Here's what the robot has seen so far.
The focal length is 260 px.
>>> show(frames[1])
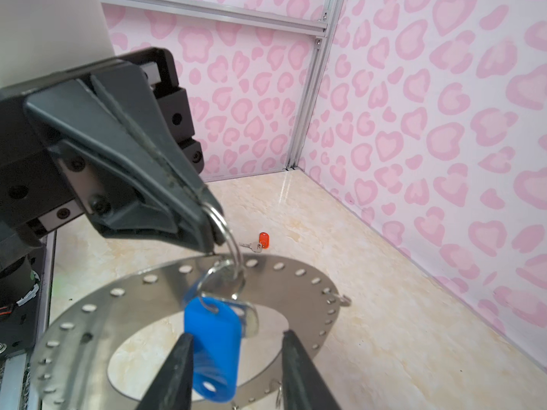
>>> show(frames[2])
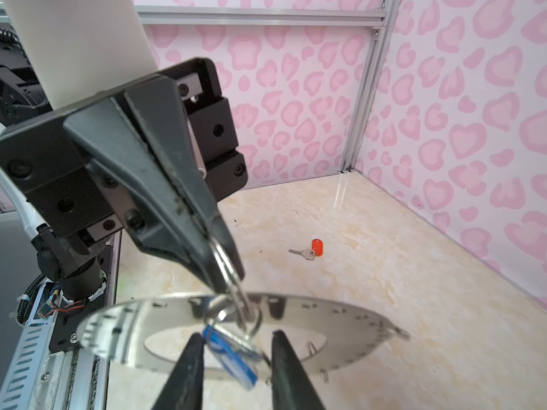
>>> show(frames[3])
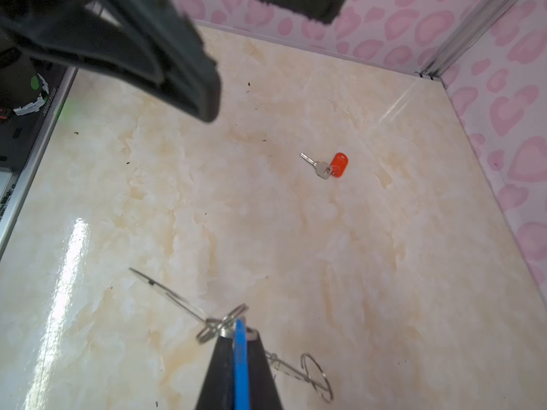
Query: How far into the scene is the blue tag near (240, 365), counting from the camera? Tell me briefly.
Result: The blue tag near (240, 365) sits 3.0 inches from the camera.
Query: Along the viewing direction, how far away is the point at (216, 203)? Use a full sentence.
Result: Relative to the camera, the point at (216, 203) sits at a depth of 12.9 inches.
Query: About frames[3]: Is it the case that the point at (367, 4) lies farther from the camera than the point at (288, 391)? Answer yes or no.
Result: yes
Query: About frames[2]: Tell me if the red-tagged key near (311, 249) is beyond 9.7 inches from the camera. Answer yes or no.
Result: yes
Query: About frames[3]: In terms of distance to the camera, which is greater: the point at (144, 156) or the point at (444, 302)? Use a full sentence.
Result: For the point at (144, 156) versus the point at (444, 302), the deeper object is the point at (444, 302).
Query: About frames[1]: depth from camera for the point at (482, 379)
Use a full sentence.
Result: The camera is separated from the point at (482, 379) by 18.1 inches.
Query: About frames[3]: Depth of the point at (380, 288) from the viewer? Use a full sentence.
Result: The estimated depth of the point at (380, 288) from the camera is 14.1 inches.
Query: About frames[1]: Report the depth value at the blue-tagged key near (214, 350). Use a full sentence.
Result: The camera is separated from the blue-tagged key near (214, 350) by 3.6 inches.
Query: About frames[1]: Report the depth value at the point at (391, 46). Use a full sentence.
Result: The distance between the lens and the point at (391, 46) is 25.7 inches.
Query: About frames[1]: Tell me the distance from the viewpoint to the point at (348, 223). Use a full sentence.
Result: The camera is separated from the point at (348, 223) by 28.4 inches.
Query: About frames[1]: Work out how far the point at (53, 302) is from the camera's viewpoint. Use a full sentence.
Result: The range from the camera to the point at (53, 302) is 14.3 inches.
